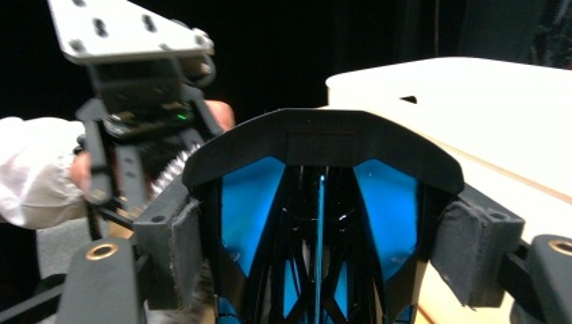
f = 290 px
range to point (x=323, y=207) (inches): 3.1
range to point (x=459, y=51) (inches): 56.1
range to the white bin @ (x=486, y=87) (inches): 11.9
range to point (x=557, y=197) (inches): 4.4
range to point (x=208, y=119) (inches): 7.3
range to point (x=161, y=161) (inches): 7.1
